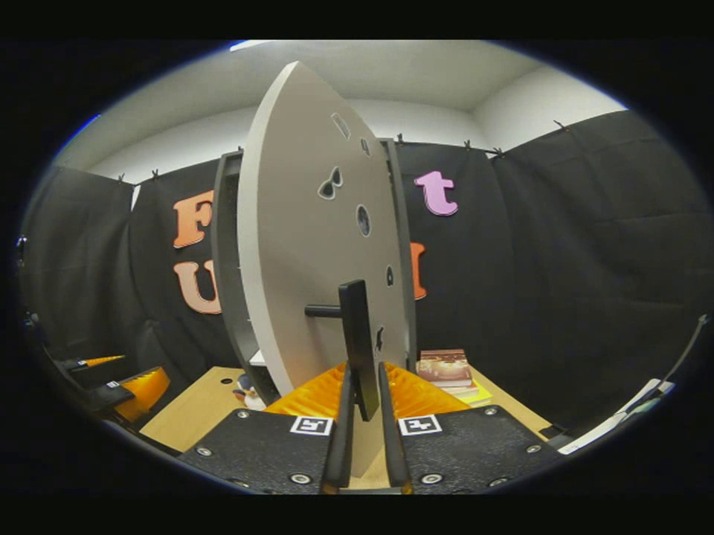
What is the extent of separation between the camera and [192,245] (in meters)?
0.822

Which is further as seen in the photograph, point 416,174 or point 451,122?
point 451,122

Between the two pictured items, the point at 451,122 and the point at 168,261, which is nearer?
the point at 168,261

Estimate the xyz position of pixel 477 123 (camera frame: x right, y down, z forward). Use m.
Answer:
(0.972, -1.359, 1.412)

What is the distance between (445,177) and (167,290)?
1.303 m

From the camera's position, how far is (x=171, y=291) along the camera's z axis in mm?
786

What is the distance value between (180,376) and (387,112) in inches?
85.40

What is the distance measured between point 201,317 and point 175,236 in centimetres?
42.0

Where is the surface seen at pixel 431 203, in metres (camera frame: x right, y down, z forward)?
(0.289, -0.286, 0.858)

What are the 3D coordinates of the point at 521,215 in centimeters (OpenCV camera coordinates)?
(67.8, -24.9, 78.4)

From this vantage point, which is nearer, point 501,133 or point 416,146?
point 416,146

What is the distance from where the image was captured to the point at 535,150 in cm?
62.1

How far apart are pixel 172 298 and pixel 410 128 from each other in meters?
1.790

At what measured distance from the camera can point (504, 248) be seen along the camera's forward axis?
0.844 meters

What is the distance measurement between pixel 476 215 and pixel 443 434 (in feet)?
3.181

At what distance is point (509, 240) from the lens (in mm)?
844

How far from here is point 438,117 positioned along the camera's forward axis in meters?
1.386

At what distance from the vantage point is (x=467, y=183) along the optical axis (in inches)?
33.75

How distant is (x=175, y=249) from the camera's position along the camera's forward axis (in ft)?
2.632

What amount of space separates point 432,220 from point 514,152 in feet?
1.810

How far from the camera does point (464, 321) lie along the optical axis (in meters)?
0.860
